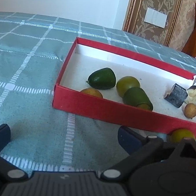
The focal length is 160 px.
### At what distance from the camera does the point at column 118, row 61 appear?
Roughly 34.2 cm.

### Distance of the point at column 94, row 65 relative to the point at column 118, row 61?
I get 6.3 cm.

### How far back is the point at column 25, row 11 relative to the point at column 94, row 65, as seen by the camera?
Looks like 37.4 cm.

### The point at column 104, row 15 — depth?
Estimated at 84.5 cm.

